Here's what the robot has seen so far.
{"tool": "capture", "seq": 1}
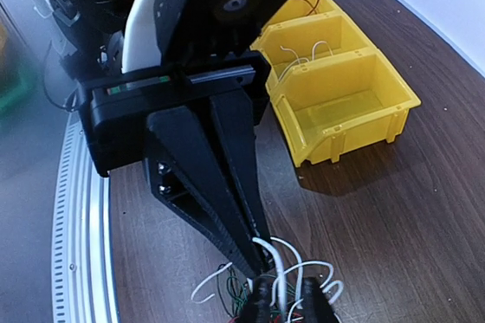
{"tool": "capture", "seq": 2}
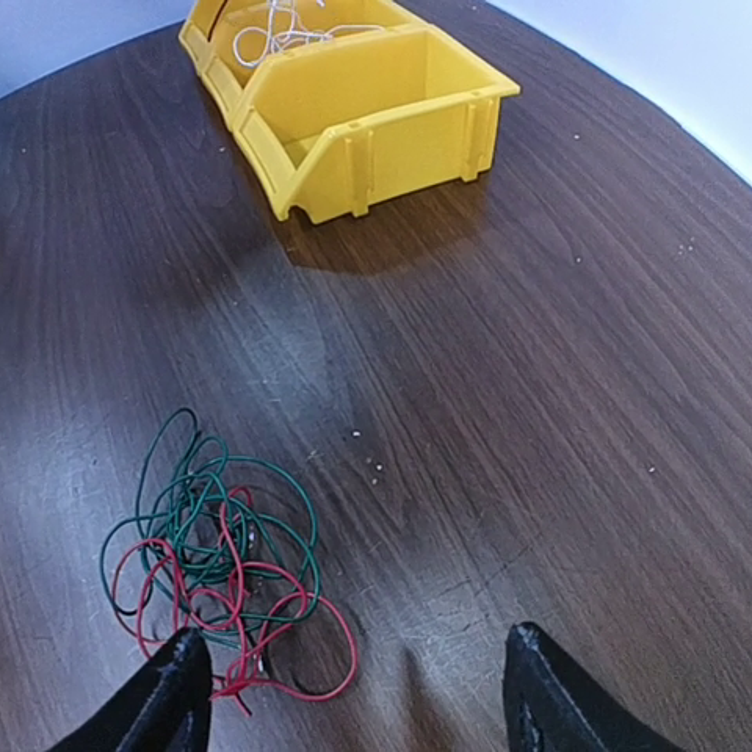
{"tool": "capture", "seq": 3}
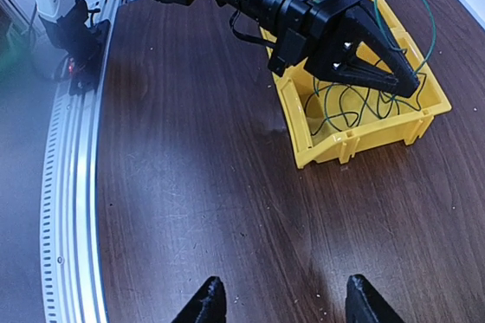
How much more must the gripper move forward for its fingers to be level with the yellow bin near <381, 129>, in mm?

About 203 mm.

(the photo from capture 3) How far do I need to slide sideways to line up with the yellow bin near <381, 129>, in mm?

Right: 99 mm.

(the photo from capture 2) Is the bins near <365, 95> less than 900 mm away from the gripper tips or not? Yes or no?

Yes.

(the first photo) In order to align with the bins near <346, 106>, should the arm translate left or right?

Right.

